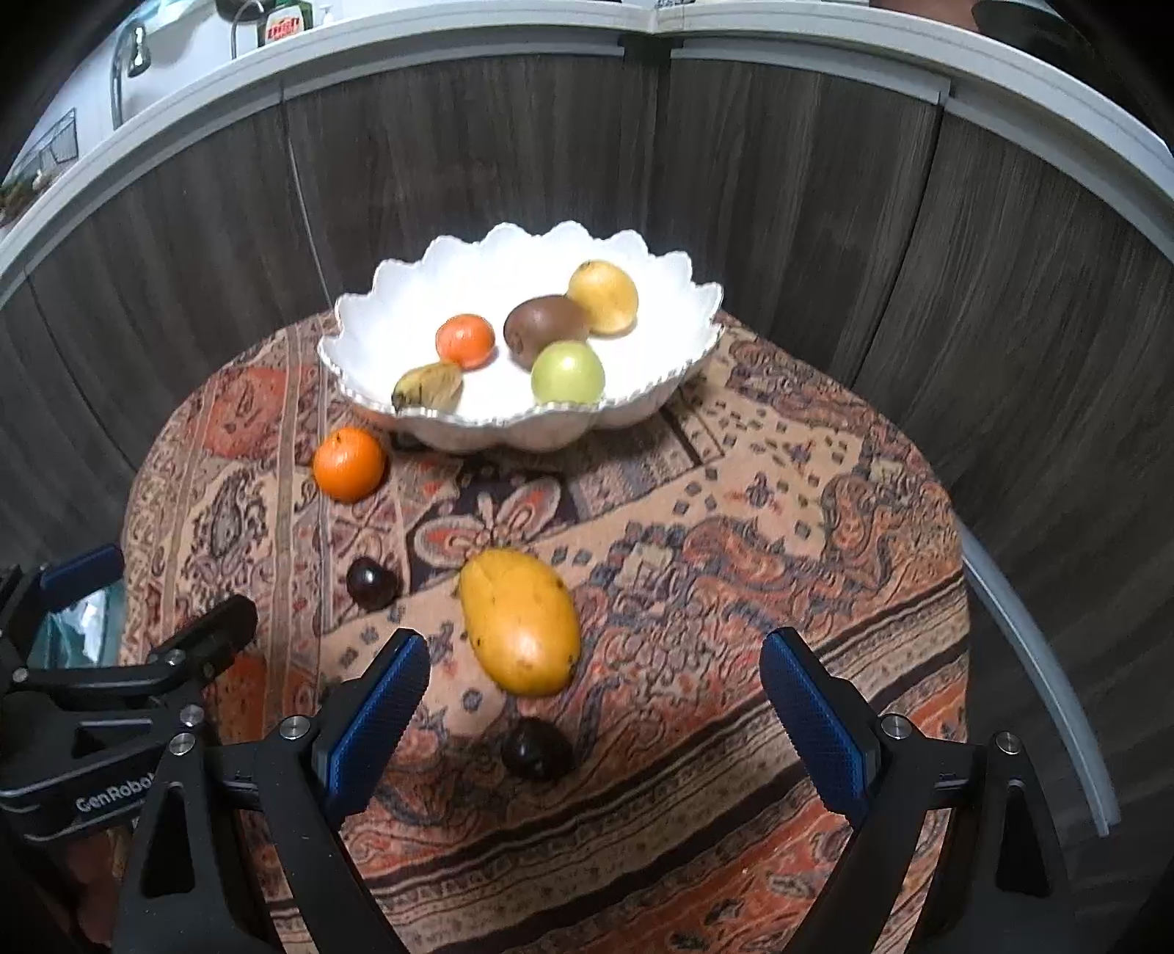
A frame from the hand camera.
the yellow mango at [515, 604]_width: 4.7 centimeters
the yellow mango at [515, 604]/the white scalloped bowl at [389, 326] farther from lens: the white scalloped bowl
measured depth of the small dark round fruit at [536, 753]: 15.8 centimeters
